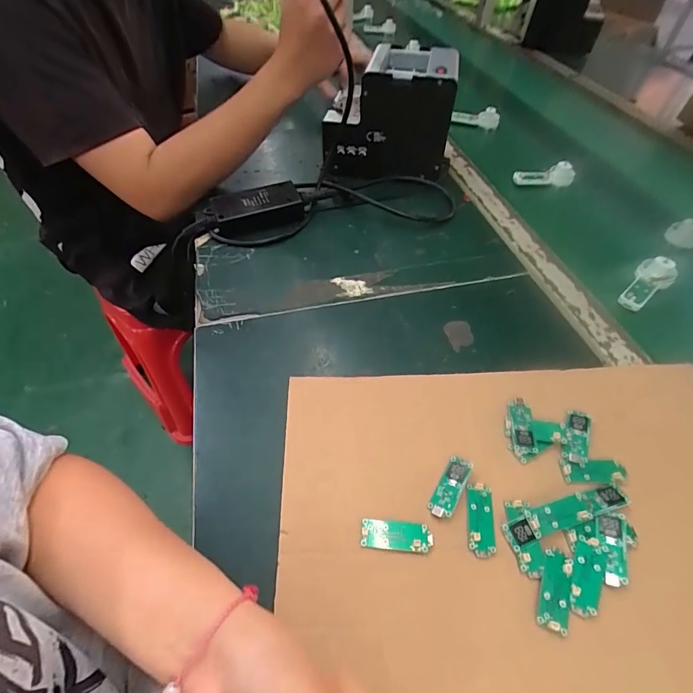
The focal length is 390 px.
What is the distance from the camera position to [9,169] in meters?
0.589

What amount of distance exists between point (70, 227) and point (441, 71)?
62.4cm

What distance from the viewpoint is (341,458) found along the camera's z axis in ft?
1.071

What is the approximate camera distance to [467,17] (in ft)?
4.036

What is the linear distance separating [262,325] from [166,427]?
2.660ft

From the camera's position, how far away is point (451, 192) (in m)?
0.585

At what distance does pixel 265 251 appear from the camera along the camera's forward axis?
50.3 cm

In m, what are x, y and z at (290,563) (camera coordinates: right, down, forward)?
(-0.039, 0.152, 0.274)

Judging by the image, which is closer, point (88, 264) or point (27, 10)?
point (27, 10)

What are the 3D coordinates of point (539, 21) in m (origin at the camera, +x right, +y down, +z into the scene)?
(0.501, -0.841, 1.015)

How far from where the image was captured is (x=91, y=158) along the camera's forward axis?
0.506 metres

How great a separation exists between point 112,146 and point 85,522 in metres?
0.464

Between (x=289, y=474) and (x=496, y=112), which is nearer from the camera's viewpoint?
(x=289, y=474)

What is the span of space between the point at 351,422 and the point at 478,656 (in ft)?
0.590

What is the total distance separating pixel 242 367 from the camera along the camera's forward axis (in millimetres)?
498

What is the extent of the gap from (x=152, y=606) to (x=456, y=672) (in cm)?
18.8

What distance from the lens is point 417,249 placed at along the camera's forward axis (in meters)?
0.502

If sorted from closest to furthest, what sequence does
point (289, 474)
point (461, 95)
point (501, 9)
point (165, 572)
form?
point (165, 572) → point (289, 474) → point (461, 95) → point (501, 9)

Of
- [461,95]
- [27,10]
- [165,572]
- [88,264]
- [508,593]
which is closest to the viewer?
[165,572]

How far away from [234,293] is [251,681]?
1.167 ft

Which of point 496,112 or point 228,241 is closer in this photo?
point 228,241

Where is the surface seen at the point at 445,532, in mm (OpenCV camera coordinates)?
(73, 137, 290)

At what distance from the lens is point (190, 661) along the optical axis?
0.200 meters
